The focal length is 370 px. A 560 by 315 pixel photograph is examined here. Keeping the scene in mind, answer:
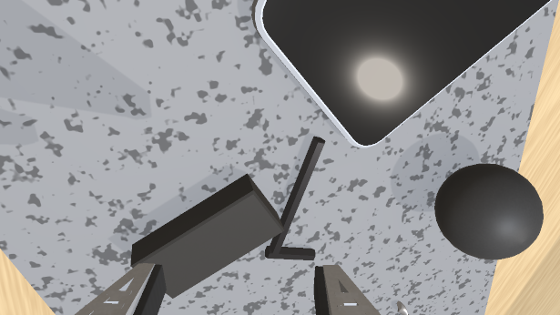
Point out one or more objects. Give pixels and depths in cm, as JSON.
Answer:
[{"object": "hex key", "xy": [292, 206], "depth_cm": 15.7}, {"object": "block", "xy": [209, 236], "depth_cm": 14.2}, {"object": "ball", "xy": [489, 211], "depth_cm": 14.8}]

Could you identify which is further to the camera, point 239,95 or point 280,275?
point 280,275

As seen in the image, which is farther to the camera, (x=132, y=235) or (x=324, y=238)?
(x=324, y=238)

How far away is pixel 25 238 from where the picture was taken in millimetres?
137

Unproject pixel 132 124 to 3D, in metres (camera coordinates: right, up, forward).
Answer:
(-0.050, 0.011, 0.126)

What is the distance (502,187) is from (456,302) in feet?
0.422

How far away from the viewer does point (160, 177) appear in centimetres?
13.9

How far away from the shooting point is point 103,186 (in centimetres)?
13.5

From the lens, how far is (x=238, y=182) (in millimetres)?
146

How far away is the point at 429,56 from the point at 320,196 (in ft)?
0.234

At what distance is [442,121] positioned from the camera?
0.162 m

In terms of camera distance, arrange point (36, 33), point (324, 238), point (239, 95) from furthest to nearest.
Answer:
1. point (324, 238)
2. point (239, 95)
3. point (36, 33)

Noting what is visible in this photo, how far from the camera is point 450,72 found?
0.460ft

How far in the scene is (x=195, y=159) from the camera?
139 millimetres

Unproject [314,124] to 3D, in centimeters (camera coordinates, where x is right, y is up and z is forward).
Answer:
(1.4, 1.3, 14.5)

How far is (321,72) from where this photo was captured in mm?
126

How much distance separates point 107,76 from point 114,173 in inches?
1.40

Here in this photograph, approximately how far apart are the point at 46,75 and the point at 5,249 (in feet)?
0.231
